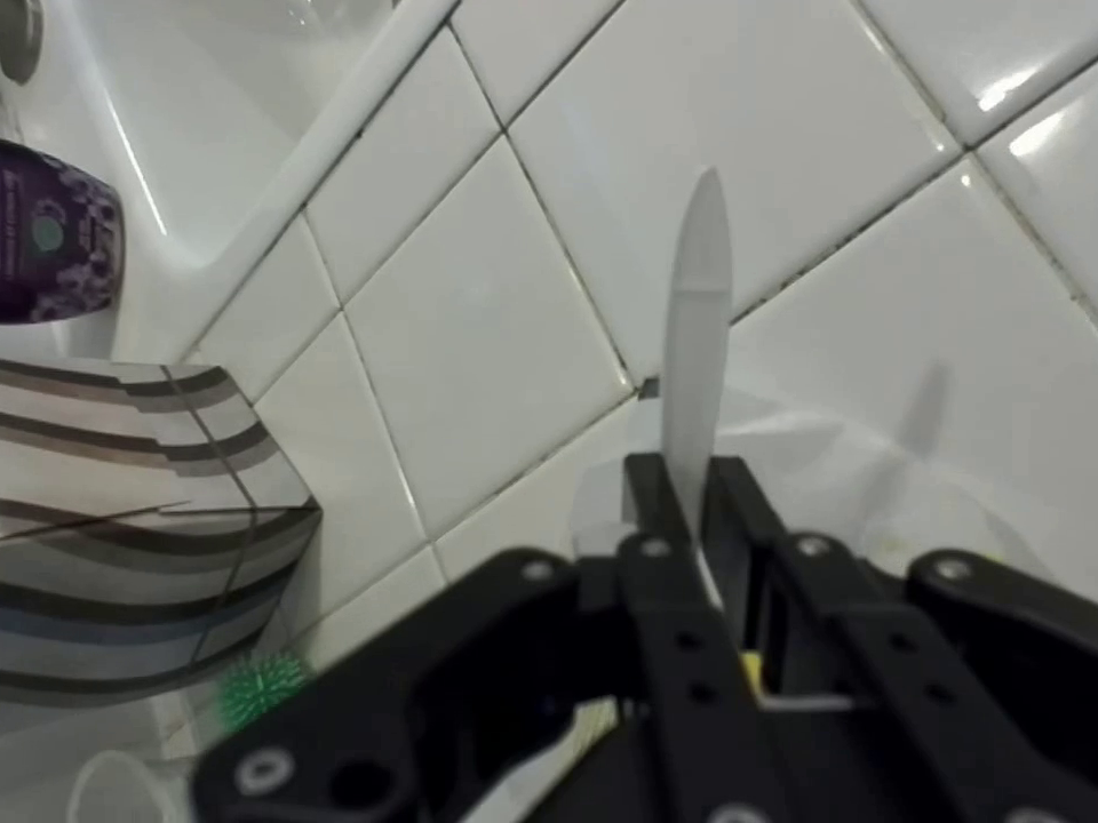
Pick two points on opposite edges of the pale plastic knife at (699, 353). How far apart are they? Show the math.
Real size ~ 1.2 cm
Edge pixels: (663, 349), (725, 356)
Apparent size = sqrt((725 - 663)**2 + (356 - 349)**2) = 62 px
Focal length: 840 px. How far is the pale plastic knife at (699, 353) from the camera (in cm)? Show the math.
Depth = focal length * real size / apparent size = 840 * 1.2 / 62 = 16.3 cm
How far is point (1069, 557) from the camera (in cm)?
19.5
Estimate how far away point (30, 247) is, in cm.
46.5
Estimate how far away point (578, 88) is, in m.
0.287
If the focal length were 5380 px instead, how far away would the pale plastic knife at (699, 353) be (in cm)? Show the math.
Depth = focal length * real size / apparent size = 5380 * 1.2 / 62 = 104.1 cm
